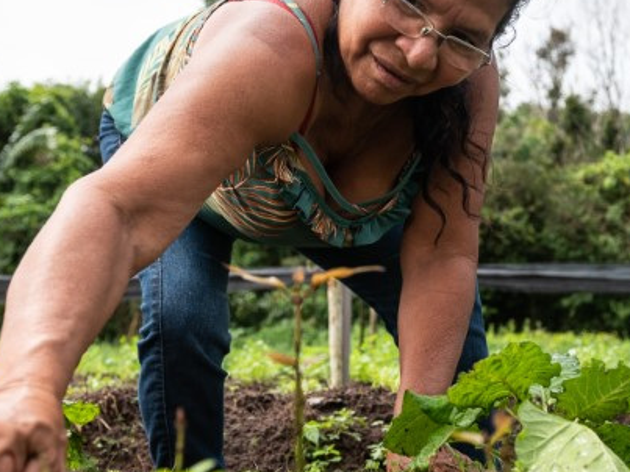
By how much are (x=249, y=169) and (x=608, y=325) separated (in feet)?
29.0

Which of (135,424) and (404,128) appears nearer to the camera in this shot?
(404,128)

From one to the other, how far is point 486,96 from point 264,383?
90.9 inches

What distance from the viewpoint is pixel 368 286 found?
2555 millimetres

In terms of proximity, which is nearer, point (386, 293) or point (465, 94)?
point (465, 94)

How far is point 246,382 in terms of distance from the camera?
4.15 meters

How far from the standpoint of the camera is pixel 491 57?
2.00 m

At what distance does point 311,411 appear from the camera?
2945 mm

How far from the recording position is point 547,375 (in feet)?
5.14

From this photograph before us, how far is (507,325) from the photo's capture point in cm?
948

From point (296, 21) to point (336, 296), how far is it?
7.48ft

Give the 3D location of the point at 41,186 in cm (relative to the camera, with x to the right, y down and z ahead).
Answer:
(-422, -77, 1245)

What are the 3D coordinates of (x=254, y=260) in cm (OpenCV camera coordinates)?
(-83, 33, 1097)

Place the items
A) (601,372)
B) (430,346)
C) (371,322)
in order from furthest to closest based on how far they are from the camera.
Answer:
(371,322), (430,346), (601,372)

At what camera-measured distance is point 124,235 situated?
1.33 m

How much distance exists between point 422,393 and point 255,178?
0.72 metres

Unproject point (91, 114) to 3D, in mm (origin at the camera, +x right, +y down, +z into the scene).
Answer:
(-3751, -2056, 13462)

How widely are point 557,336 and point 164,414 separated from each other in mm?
5739

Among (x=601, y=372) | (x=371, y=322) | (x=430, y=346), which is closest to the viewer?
(x=601, y=372)

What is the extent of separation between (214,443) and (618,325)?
8.50m

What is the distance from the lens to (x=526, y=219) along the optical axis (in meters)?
10.2

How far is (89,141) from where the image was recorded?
1277cm

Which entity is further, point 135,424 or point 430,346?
point 135,424
